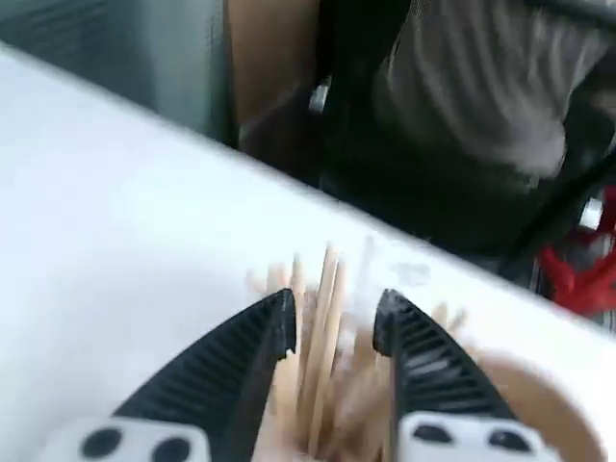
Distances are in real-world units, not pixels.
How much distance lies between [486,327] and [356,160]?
422 mm

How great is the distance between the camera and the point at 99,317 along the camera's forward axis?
348mm

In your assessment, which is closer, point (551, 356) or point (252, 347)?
point (252, 347)

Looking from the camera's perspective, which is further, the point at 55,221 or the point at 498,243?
the point at 498,243

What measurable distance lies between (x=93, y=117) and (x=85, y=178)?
10.6 cm

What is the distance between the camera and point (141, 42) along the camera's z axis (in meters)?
0.979

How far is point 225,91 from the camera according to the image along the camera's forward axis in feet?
4.225

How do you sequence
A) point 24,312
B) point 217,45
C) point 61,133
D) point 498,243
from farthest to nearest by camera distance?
1. point 217,45
2. point 498,243
3. point 61,133
4. point 24,312

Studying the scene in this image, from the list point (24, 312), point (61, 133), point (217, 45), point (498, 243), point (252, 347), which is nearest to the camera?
point (252, 347)

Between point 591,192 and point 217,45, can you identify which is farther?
point 217,45

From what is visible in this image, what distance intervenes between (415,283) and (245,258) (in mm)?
169

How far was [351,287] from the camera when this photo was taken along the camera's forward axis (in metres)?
0.413

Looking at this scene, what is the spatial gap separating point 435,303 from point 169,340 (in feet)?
0.797

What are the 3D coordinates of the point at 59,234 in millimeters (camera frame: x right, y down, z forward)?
(-234, 3, 396)

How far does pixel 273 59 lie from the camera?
1359 millimetres

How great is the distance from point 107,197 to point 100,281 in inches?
4.08

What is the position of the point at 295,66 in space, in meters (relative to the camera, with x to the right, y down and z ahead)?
(-0.077, -0.563, 1.488)

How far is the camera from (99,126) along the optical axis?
50.4 cm

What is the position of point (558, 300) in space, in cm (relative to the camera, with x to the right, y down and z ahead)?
(77.3, 22.2, 139.6)

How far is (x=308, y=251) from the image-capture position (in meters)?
0.434

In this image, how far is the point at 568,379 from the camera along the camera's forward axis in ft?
1.269

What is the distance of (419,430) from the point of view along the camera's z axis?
7.8cm

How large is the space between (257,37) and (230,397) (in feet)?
4.268
